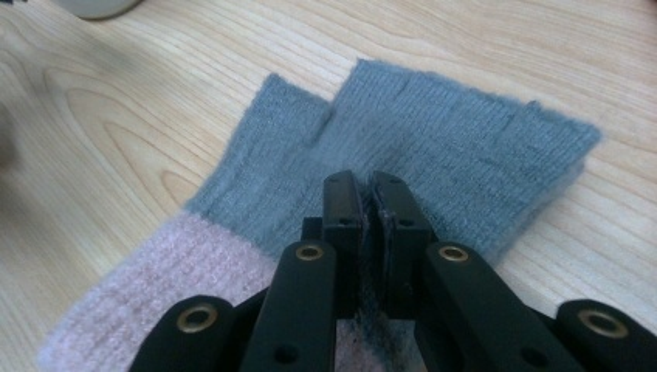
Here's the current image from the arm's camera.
Question: So how far away from us is pixel <163, 41> in this picture, in cm?
Answer: 19.2

Question: how far is it pixel <72, 42> to pixel <527, 118>
Measure in cm.
Answer: 24.6

Question: ok so pixel <471, 20> and pixel <282, 158>, which one is further away from the camera in this shot
Answer: pixel <471, 20>

Question: Give the 3D distance separating pixel <163, 41> and pixel <471, 20>. Measure in cm.
Answer: 16.9

Question: Is pixel <622, 130> nearer to the point the photo was taken from than pixel <527, 118>? (Y/N)
Answer: N

Question: Is it pixel <72, 42> or pixel <622, 53> that's farther from the camera?
Answer: pixel <72, 42>

Question: how far apart pixel <622, 130> and pixel <282, 158>
Measure in cm.
Answer: 13.5

